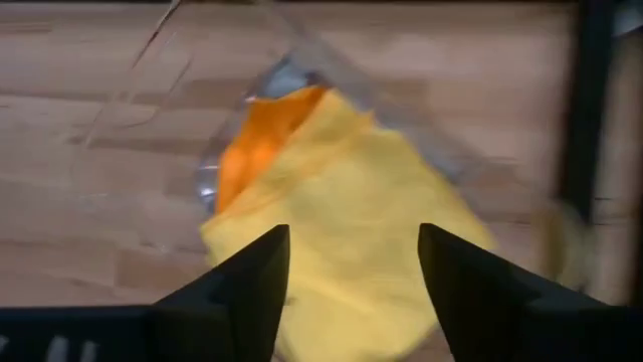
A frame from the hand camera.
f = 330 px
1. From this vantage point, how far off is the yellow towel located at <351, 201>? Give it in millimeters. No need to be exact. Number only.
228
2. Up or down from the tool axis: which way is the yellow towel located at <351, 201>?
down
